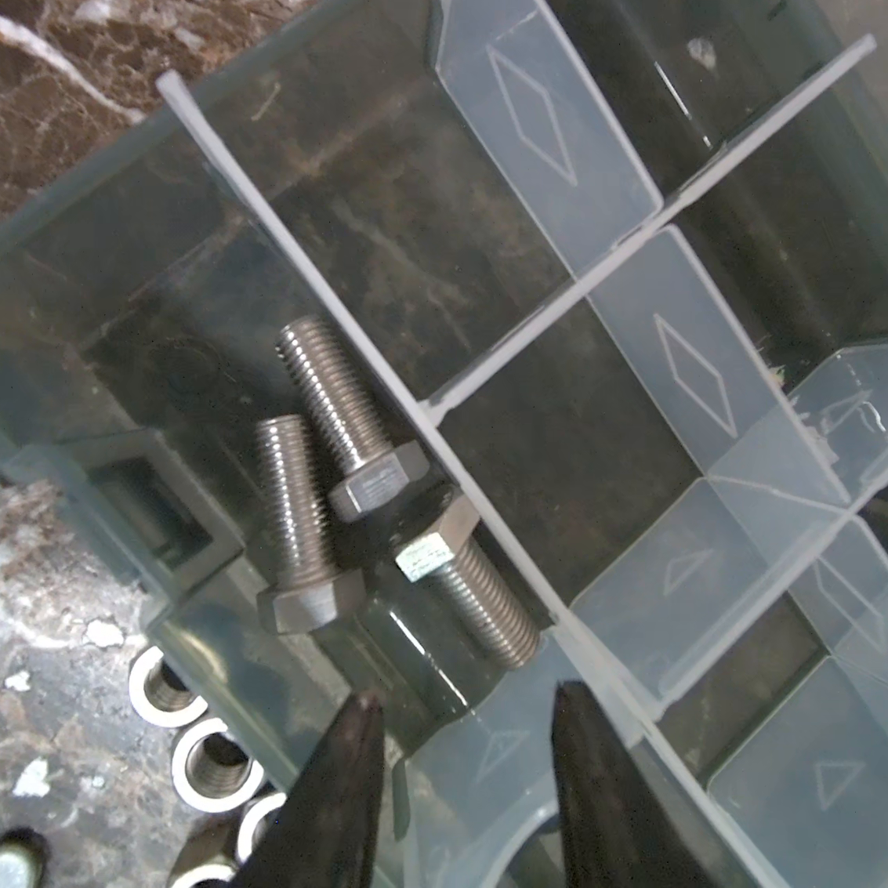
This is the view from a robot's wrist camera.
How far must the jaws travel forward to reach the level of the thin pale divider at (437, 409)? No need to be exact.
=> roughly 3 centimeters
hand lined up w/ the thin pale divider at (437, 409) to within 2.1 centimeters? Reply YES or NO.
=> NO
